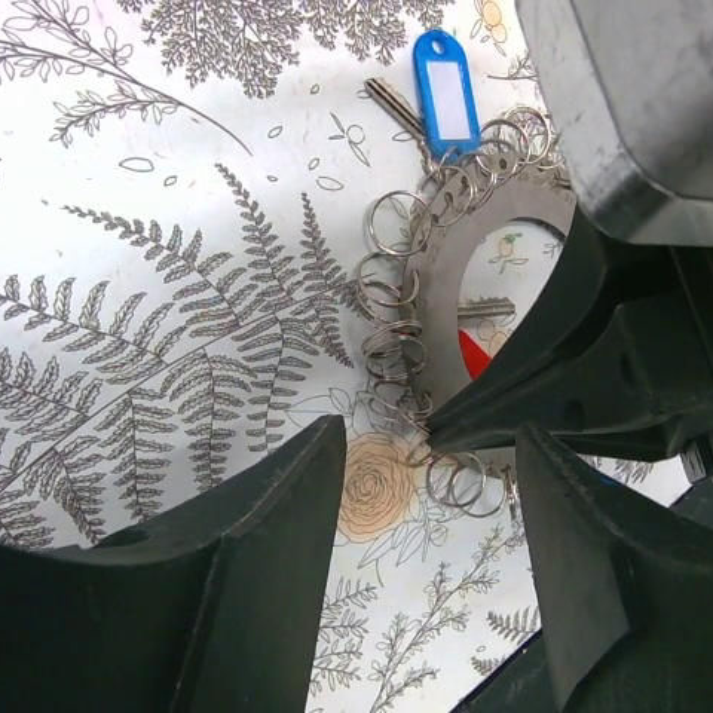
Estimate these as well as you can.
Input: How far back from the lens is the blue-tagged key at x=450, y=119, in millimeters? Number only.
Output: 226
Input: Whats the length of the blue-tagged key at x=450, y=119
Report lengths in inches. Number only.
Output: 1.8
